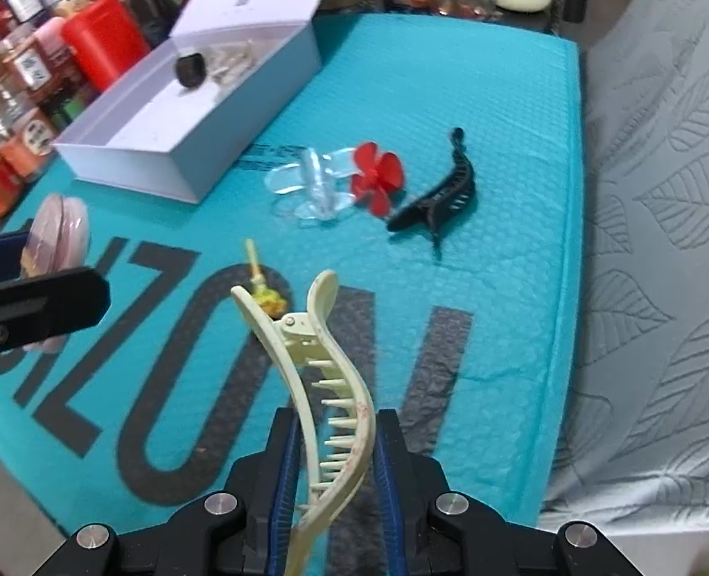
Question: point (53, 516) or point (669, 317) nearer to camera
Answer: point (53, 516)

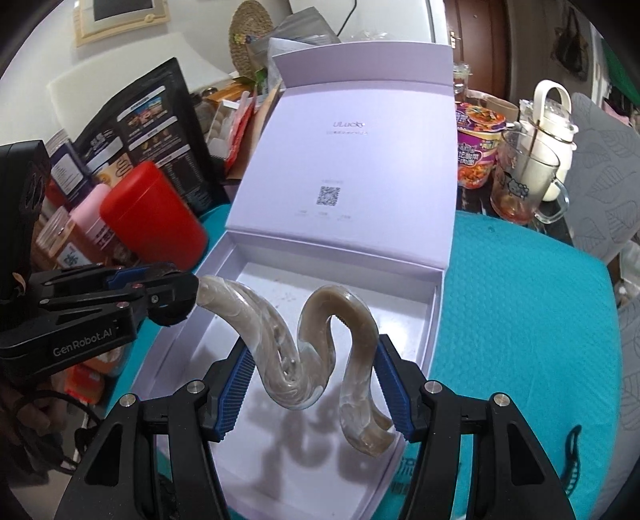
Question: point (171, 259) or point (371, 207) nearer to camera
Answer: point (371, 207)

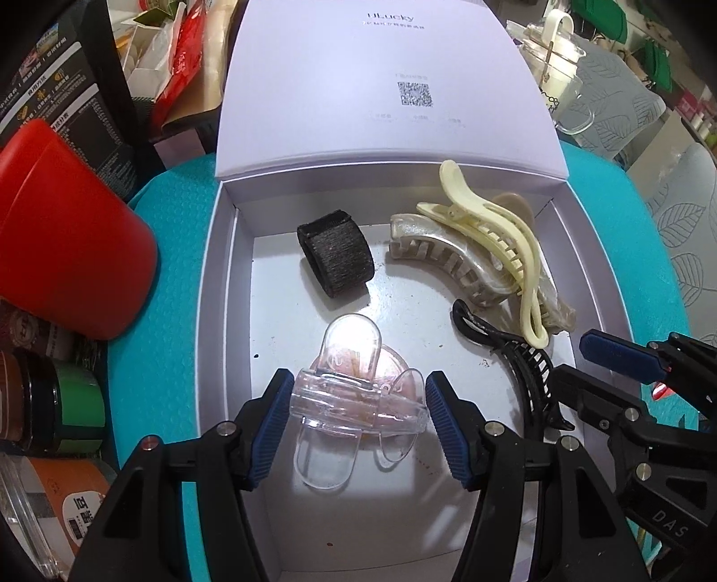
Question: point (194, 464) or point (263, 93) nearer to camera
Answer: point (194, 464)

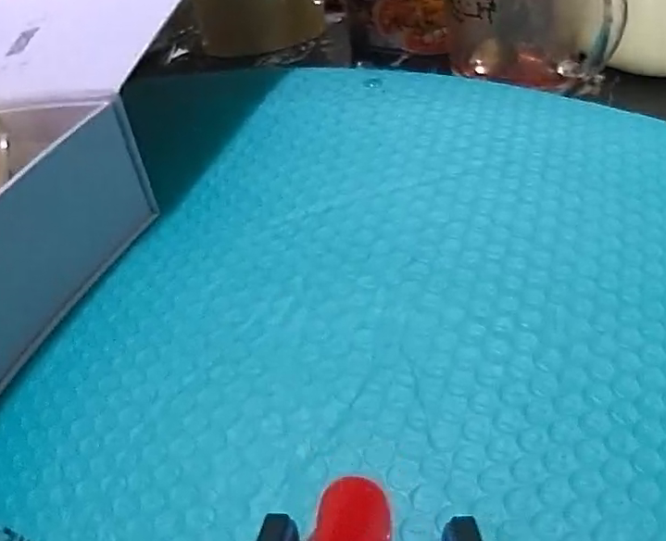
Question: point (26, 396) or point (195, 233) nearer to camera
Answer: point (26, 396)

